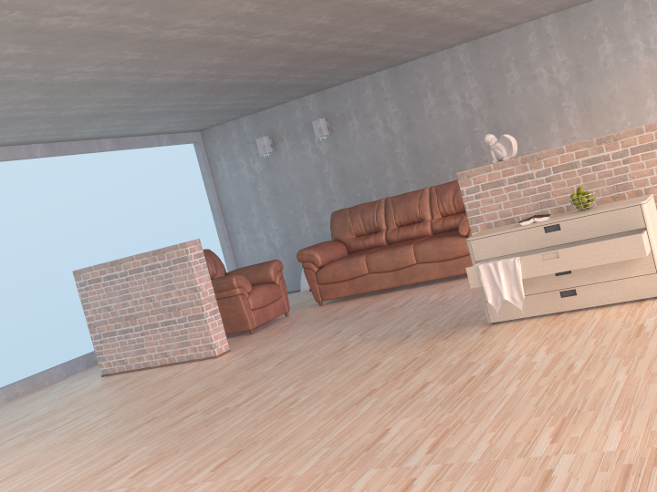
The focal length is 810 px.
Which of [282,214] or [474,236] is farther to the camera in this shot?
[282,214]

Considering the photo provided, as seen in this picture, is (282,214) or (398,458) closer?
(398,458)

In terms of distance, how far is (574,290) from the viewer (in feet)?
17.0

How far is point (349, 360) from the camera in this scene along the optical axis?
5.55 meters

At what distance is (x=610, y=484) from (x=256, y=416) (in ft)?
8.19

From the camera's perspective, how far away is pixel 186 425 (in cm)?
491

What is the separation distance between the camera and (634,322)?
4513mm

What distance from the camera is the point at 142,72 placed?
656 cm

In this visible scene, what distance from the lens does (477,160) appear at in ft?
31.2

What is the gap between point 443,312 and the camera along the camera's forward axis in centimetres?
647

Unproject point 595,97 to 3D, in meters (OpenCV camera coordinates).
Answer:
(2.93, -1.63, 8.77)

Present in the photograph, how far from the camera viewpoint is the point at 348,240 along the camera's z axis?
9.29 metres

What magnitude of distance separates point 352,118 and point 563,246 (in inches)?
209

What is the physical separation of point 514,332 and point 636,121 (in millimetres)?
4560

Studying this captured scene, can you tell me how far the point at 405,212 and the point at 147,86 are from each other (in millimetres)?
3194

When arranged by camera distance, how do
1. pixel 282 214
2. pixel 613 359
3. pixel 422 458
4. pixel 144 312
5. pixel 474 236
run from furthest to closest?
pixel 282 214, pixel 144 312, pixel 474 236, pixel 613 359, pixel 422 458

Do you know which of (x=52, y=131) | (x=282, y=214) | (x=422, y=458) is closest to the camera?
(x=422, y=458)

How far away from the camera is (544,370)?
4033 mm

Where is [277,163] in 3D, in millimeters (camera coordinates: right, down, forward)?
(-673, -1102, 10814)

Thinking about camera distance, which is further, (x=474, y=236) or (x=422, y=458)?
(x=474, y=236)

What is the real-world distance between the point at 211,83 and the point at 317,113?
9.11ft

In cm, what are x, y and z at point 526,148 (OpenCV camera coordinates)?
(227, -112, 923)

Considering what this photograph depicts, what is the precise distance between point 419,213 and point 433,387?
473cm
